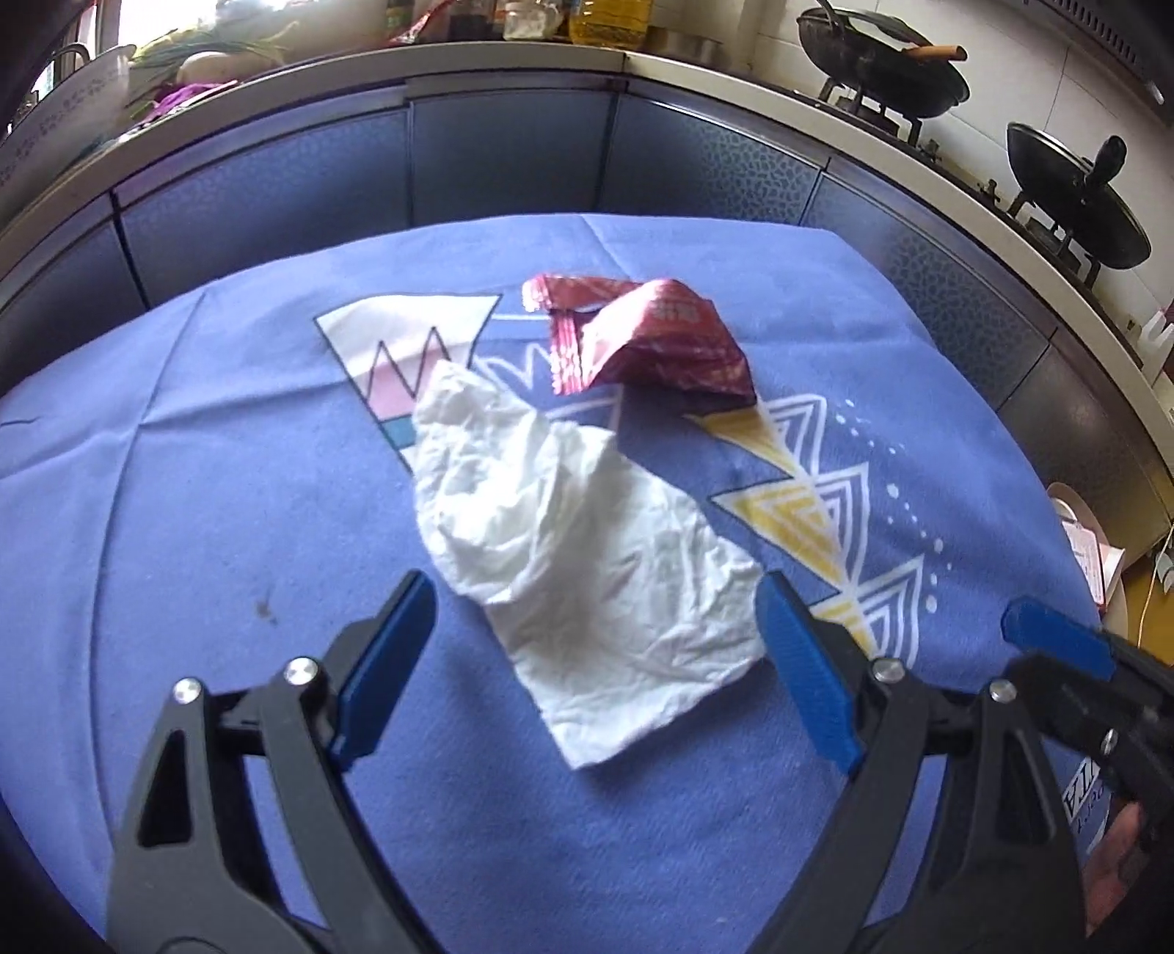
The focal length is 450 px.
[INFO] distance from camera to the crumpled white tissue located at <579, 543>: 12.3 centimeters
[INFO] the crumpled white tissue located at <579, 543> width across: 6.5 centimeters
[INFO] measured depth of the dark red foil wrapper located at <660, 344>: 14.8 centimeters
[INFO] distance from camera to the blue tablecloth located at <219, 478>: 13.2 centimeters
